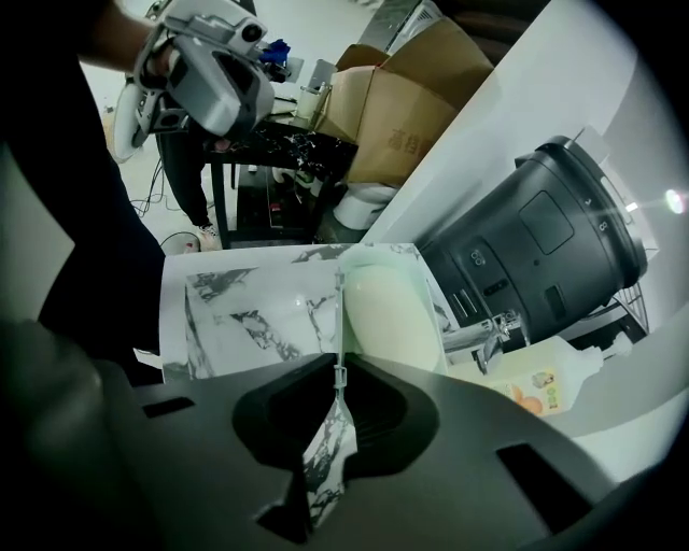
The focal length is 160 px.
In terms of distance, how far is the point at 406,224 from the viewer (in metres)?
0.73

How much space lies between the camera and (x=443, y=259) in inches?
22.81

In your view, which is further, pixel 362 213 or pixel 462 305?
pixel 362 213

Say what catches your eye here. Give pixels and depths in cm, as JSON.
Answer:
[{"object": "marble sink", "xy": [243, 311], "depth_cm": 28.8}, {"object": "soap dish", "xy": [391, 311], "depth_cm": 11.6}]

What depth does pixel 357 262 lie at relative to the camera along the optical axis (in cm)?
13.7

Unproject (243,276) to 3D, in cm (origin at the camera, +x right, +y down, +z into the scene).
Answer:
(-12.5, 0.3, 18.6)

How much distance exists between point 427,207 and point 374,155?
12.79 inches

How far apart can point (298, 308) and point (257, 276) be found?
166mm

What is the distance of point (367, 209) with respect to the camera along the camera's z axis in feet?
3.38

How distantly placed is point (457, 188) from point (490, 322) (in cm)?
67.1

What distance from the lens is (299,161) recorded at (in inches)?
19.33

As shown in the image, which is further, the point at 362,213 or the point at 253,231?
the point at 362,213

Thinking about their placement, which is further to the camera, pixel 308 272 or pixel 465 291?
pixel 465 291

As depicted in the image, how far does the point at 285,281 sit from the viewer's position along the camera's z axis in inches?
9.77

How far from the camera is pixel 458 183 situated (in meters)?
0.56

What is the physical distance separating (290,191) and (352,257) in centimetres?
105.9

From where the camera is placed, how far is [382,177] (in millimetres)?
674

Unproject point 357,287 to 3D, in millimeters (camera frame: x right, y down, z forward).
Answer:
(11, 11, 124)
